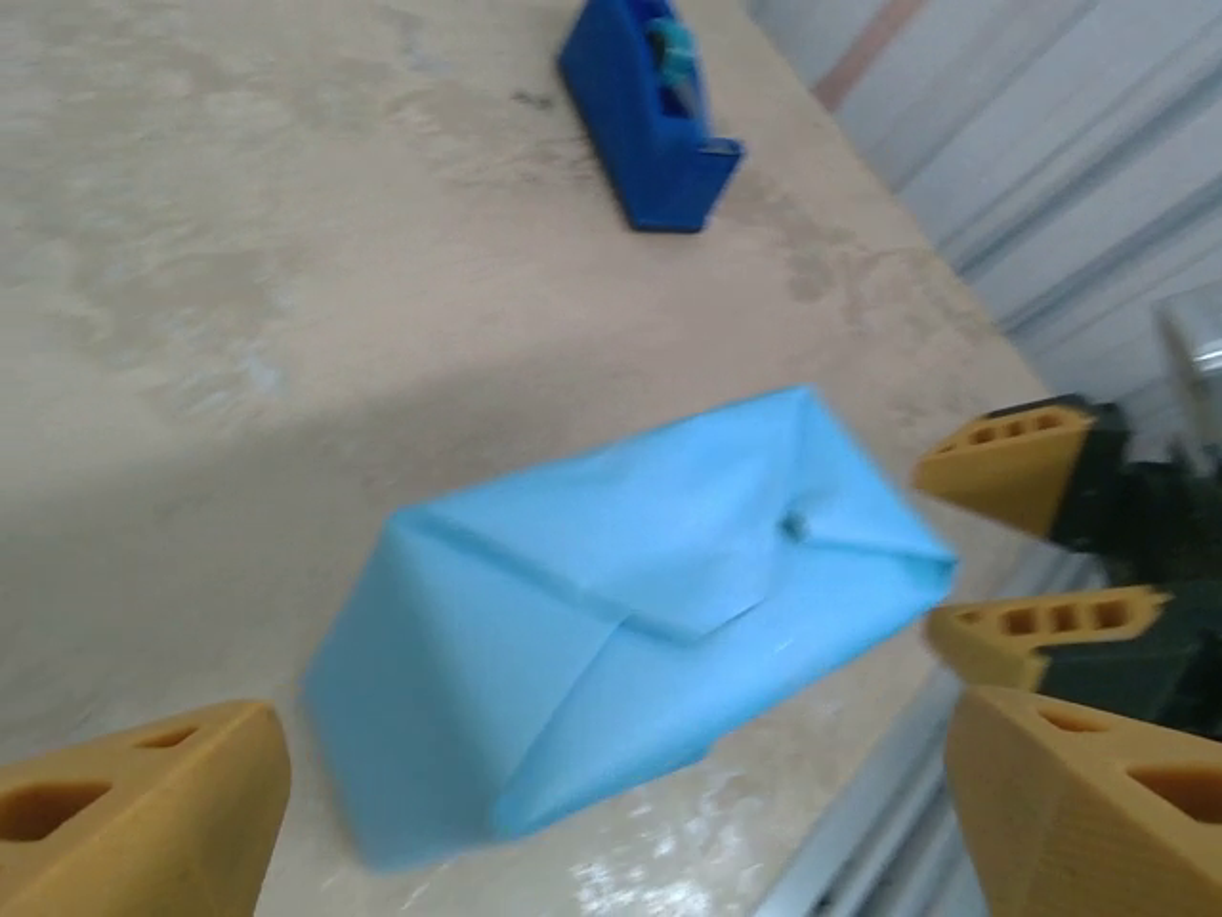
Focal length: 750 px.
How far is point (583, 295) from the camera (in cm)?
42.9
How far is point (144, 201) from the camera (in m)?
0.330
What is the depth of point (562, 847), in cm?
28.8
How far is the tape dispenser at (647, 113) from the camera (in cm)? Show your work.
Actual span ≈ 7.8 cm
Edge pixels: (590, 139), (703, 88)
Apparent span = √((703 − 590)² + (139 − 88)²) = 124 px
Distance from the camera = focal length × actual span / apparent span = 750 × 7.8 / 124 = 47.2 cm
